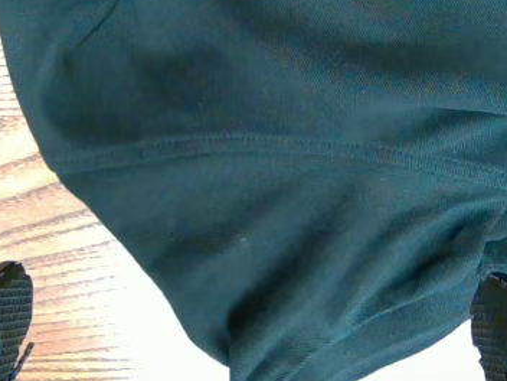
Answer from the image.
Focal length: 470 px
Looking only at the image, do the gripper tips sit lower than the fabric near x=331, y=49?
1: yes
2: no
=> 1
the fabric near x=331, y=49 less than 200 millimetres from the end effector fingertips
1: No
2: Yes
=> 2
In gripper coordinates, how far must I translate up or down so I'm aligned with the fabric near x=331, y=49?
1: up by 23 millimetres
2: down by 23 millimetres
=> 1
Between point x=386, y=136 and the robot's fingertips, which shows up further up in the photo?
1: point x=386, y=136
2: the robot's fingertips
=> 1
